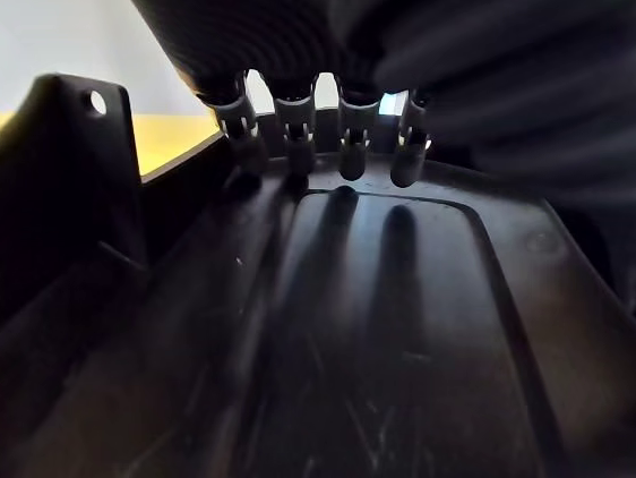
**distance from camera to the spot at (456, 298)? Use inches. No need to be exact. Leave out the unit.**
5

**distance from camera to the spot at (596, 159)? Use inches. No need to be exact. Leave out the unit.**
4

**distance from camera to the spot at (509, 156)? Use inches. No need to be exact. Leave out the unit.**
5

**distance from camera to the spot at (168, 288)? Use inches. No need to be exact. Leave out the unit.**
5

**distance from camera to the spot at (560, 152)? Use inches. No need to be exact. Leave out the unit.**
4

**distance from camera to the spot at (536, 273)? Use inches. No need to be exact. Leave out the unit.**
5

